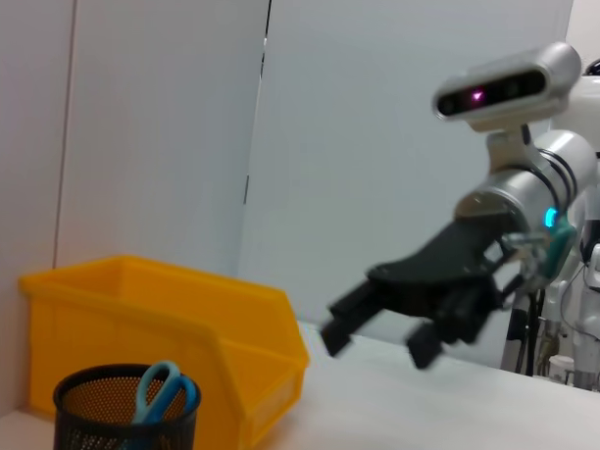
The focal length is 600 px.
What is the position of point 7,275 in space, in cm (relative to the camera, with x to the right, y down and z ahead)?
(-23.5, 4.1, 48.0)

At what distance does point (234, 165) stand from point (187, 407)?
0.55 meters

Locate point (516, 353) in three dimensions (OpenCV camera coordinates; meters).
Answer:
(0.775, 0.462, 2.168)

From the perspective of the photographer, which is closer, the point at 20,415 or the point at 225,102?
the point at 20,415

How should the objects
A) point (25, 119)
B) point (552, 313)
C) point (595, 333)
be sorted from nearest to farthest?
point (25, 119) → point (595, 333) → point (552, 313)

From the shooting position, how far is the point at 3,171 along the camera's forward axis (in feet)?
1.50

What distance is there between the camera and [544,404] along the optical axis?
2.277 feet

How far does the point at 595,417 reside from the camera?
679 mm

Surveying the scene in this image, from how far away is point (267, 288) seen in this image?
0.56 m

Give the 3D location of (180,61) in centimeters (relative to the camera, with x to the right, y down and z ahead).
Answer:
(-13.2, -18.2, 66.6)

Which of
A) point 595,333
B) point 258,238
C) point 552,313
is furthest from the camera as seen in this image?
point 552,313

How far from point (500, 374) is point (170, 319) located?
0.50 meters

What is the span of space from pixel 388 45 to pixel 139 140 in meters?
0.38

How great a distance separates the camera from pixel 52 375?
0.50m

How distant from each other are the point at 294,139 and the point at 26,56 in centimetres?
46.0

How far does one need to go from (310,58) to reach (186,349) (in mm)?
531

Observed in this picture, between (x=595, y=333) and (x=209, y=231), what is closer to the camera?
(x=209, y=231)

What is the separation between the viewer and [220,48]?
29.29 inches

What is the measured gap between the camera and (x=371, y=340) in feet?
2.73

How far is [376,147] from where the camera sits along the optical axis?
0.84 meters

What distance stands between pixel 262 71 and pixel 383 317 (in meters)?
0.40

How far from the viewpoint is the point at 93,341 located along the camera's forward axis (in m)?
0.48
